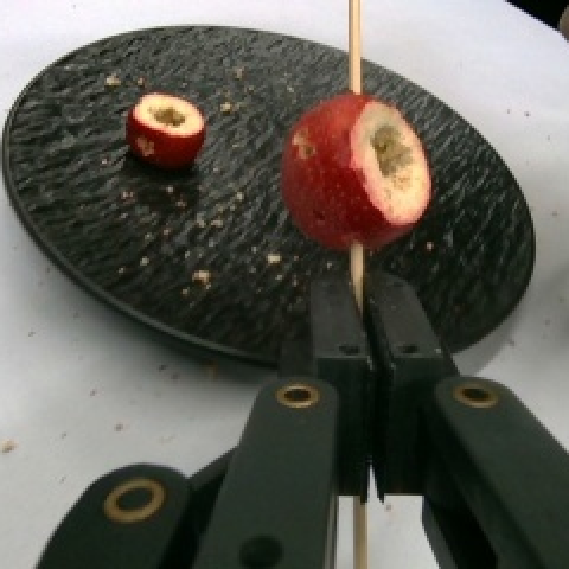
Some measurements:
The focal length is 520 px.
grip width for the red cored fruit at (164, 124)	1.1 in.
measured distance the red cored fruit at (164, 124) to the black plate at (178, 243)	1.9 in.
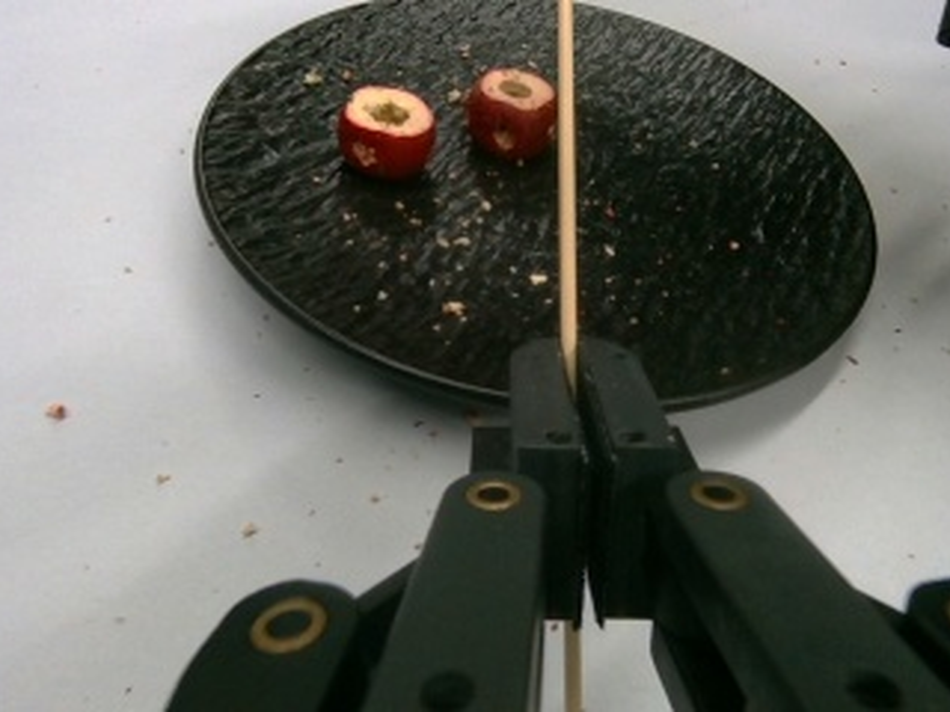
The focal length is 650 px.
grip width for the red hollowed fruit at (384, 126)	1.1 in.
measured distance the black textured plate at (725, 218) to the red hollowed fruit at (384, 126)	4.4 in.
